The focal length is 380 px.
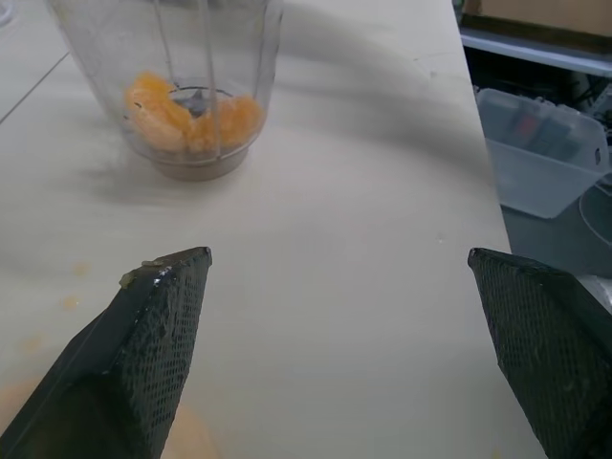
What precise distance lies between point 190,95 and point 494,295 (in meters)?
0.17

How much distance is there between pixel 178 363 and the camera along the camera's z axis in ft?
0.25

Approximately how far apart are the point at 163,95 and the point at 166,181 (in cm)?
7.9

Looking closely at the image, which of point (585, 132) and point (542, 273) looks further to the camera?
point (585, 132)

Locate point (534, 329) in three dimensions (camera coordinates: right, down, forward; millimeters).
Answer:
(45, 20, 72)

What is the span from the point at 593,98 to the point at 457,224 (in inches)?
48.77

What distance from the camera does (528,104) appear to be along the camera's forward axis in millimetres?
1040

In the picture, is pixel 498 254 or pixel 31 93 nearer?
pixel 498 254

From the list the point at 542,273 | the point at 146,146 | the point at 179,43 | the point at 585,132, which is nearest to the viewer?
the point at 542,273

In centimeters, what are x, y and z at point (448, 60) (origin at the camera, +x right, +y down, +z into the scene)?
(15.8, -18.2, 40.4)

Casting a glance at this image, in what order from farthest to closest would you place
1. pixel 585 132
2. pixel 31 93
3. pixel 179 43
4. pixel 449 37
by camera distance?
pixel 585 132 > pixel 449 37 > pixel 31 93 > pixel 179 43

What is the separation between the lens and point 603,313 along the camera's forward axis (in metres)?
0.06

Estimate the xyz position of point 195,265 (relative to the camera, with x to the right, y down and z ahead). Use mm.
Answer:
(-26, 9, 91)

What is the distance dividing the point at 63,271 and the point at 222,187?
10.6 cm

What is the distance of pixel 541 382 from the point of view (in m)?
0.07

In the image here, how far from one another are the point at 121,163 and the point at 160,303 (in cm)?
22.9

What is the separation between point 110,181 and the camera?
0.26 meters

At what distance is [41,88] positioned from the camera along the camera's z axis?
31.1 centimetres

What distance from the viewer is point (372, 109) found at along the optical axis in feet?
1.08

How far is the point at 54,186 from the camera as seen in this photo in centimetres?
24.8

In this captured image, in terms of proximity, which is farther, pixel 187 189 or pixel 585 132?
pixel 585 132

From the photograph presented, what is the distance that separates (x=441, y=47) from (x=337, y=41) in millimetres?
123

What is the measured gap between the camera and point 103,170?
0.26 m
